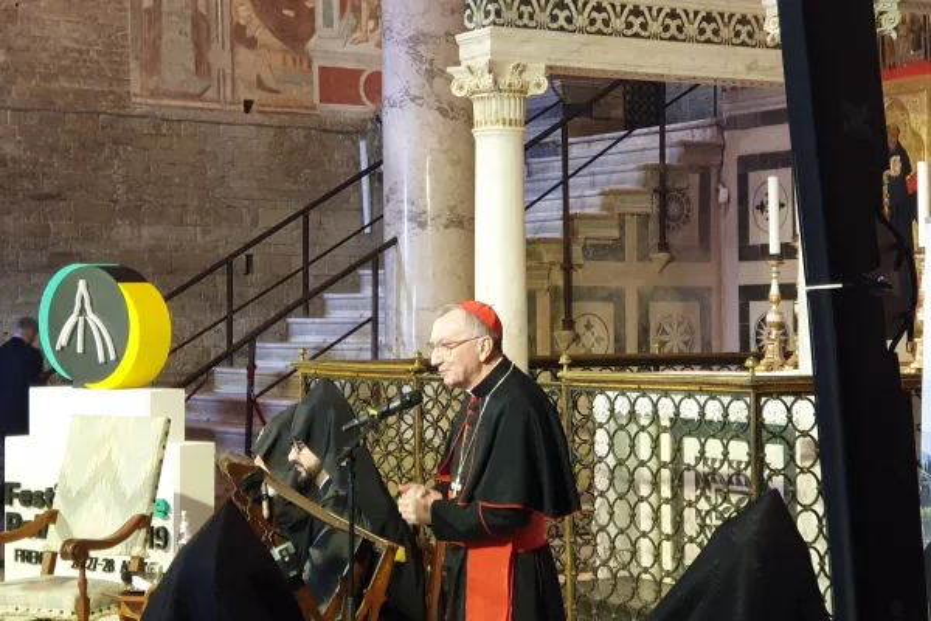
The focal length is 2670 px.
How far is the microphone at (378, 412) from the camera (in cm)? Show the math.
Edges: (343, 431), (421, 394)
Physical size across the view ≈ 22.5 cm
Size in the image = √((421 − 343)² + (431 − 394)²) = 86 px
Depth = focal length × physical size ÷ size in the image = 2670 × 22.5 ÷ 86 = 698.5 cm
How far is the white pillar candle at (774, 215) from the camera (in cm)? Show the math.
Edges: (773, 175), (774, 256)
Physical size across the view ≈ 35.0 cm
Size in the image = √((774 − 773)² + (256 − 175)²) = 81 px
Depth = focal length × physical size ÷ size in the image = 2670 × 35.0 ÷ 81 = 1153.7 cm
